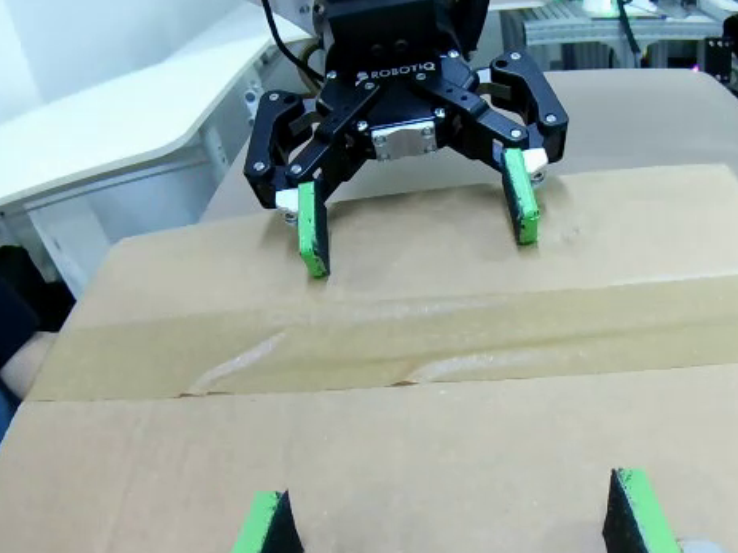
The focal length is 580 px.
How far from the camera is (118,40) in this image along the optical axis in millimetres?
1780

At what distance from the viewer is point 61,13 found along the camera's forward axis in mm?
1498

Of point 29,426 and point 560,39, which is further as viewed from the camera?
point 560,39

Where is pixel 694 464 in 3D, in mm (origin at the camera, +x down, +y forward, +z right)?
(51, 135, 89)

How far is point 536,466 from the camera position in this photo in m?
0.153

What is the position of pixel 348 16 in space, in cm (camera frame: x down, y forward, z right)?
(-12.2, 25.4, -1.1)

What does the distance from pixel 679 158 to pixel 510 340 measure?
0.385 m

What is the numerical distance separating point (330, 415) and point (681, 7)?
1.793m

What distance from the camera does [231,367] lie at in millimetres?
221

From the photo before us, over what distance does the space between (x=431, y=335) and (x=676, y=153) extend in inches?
15.85

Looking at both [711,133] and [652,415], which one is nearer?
[652,415]

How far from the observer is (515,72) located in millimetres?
269

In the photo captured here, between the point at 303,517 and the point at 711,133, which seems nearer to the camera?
the point at 303,517

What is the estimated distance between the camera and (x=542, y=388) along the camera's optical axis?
18.3 cm

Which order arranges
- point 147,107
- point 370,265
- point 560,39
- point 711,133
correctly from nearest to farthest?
point 370,265 → point 711,133 → point 147,107 → point 560,39

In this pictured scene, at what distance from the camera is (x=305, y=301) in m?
0.245

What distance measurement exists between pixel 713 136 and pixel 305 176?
0.456m

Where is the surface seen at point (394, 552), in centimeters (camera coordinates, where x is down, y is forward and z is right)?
(7.2, 14.1, 0.6)

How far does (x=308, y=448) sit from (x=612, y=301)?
125mm

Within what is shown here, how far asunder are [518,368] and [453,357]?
0.024 m

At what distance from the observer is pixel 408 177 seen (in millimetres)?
525

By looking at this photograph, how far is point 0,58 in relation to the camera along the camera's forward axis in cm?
137.8

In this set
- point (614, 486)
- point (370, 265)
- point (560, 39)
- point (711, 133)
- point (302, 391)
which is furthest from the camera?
point (560, 39)
